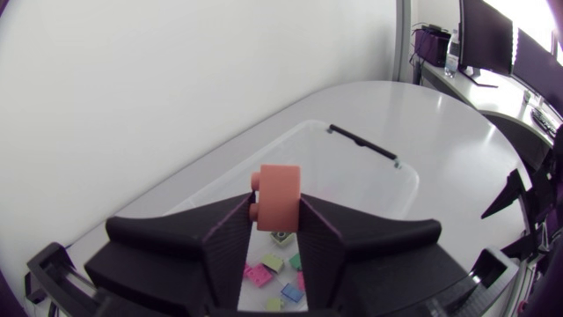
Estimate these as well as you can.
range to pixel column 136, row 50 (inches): 13.0
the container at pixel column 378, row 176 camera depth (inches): 9.4
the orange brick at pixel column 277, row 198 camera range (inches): 3.8
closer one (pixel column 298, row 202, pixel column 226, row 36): pixel column 298, row 202
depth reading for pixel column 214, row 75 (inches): 19.1
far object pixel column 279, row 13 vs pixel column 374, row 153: pixel column 279, row 13
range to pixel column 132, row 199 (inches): 18.0
